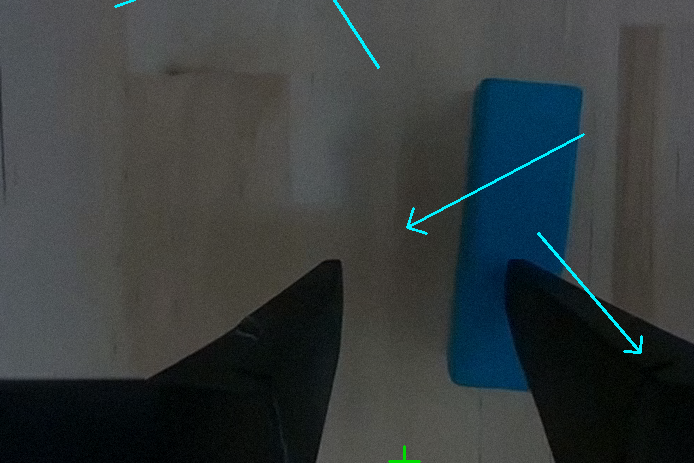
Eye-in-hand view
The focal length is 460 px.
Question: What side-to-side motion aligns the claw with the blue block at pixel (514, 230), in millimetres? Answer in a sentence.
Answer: The TCP must translate sideways to align with the blue block at pixel (514, 230), by 18 millimeters to the right.

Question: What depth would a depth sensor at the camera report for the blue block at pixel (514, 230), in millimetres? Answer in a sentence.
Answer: The distance from the camera to the blue block at pixel (514, 230) is 107 millimeters.

